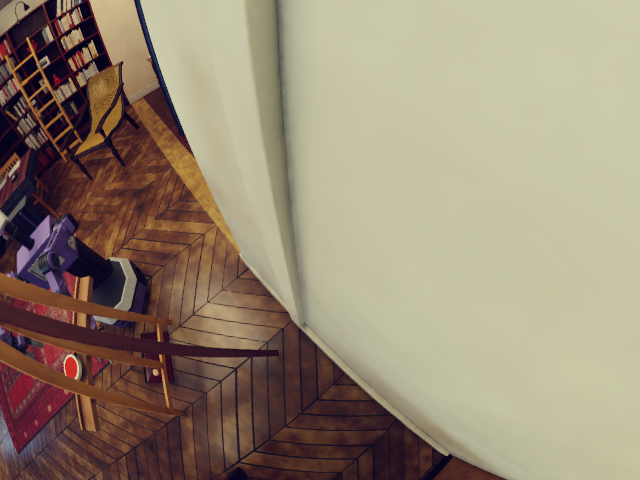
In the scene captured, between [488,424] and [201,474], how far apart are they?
5.556 feet

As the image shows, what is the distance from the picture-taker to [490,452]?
47.6 cm

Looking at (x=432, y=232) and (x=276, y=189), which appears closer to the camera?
(x=432, y=232)

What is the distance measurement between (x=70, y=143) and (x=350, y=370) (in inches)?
187.37

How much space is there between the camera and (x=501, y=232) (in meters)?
0.148

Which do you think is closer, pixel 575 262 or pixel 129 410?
pixel 575 262

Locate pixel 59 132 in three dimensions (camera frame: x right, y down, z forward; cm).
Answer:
(-416.1, -171.7, 222.9)

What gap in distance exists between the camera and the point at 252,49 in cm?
17.0

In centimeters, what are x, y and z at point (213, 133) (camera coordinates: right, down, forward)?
(-23.6, -23.6, 49.5)

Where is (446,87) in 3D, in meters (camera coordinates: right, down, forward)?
(0.074, -0.089, 0.117)

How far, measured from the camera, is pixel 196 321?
150.0 cm

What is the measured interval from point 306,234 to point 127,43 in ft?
14.017

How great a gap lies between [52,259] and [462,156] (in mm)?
1273

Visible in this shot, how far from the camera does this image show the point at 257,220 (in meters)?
0.514

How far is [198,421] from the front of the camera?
118.3 centimetres

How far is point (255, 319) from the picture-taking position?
1.537 metres

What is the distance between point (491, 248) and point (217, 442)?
1.756m

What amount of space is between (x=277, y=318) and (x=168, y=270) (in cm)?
91.0

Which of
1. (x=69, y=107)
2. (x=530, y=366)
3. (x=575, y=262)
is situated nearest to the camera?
(x=575, y=262)

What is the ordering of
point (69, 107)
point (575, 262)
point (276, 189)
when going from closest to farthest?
point (575, 262) < point (276, 189) < point (69, 107)

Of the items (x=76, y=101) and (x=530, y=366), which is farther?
(x=76, y=101)

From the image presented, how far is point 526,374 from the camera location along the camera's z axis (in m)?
0.197

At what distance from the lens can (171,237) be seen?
5.857 feet
